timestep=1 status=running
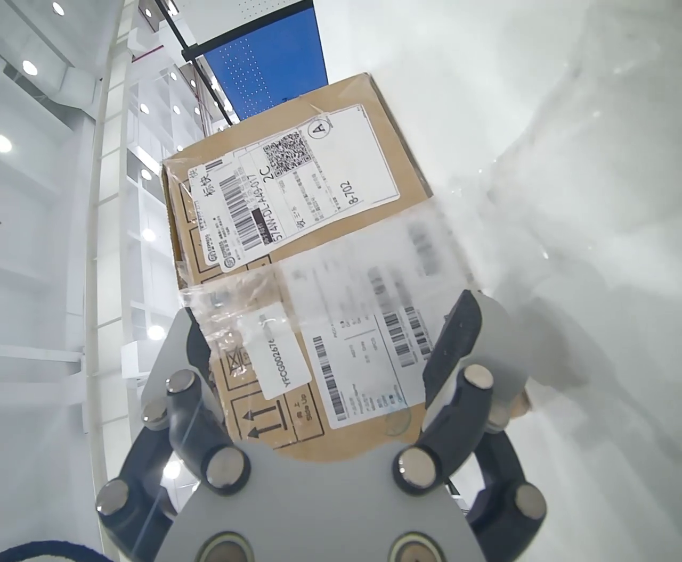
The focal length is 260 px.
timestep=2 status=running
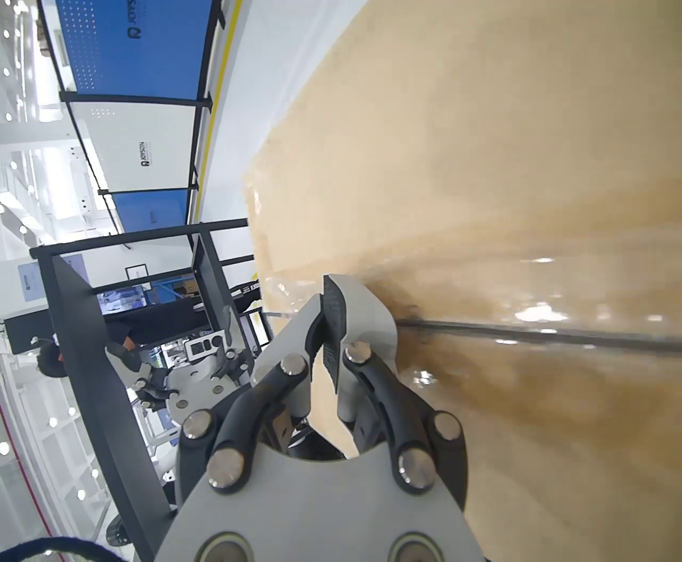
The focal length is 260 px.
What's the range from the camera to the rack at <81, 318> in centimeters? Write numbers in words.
Sixty-one centimetres.
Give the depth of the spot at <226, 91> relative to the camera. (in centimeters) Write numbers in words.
One hundred eighty-one centimetres.
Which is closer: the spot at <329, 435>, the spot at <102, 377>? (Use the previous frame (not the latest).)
The spot at <329, 435>.
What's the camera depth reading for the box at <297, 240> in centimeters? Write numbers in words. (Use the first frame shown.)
Sixteen centimetres.
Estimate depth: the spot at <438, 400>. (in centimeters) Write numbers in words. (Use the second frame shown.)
Ten centimetres.
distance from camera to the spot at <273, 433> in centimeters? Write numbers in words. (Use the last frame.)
Eight centimetres.
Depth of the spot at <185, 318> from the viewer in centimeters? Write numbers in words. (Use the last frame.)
One hundred forty centimetres.
